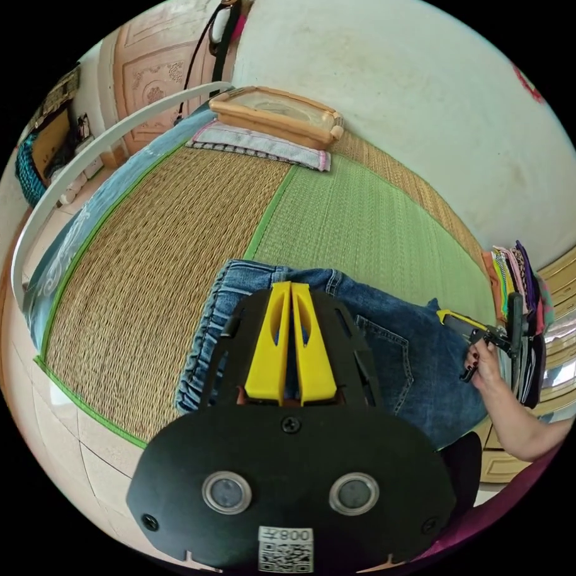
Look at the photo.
is point x=151, y=313 nearer to camera compared to point x=420, y=257
Return JSON.
Answer:
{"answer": true}
is point x=188, y=271 nearer to camera compared to point x=388, y=144
Return JSON.
Answer:
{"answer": true}
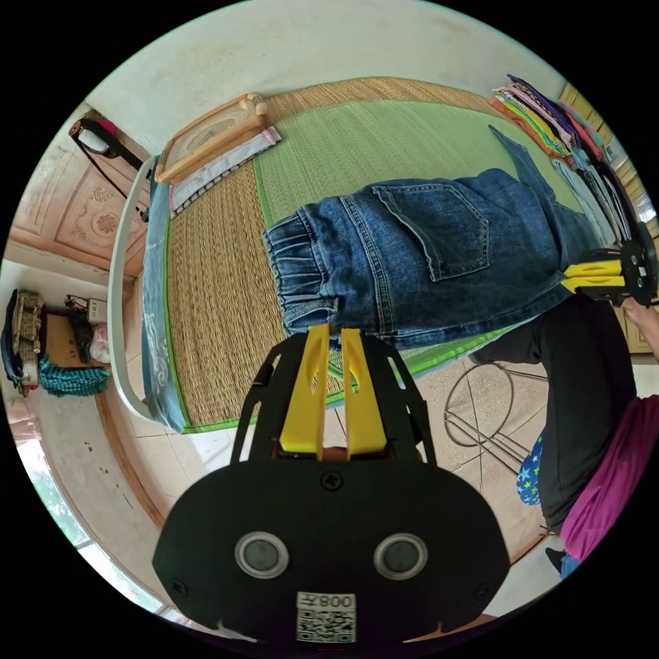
is point x=462, y=385 nearer to camera compared to point x=217, y=406
Return JSON.
Answer:
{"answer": false}
is point x=351, y=195 nearer to camera compared to point x=182, y=213
Return JSON.
Answer:
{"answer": true}
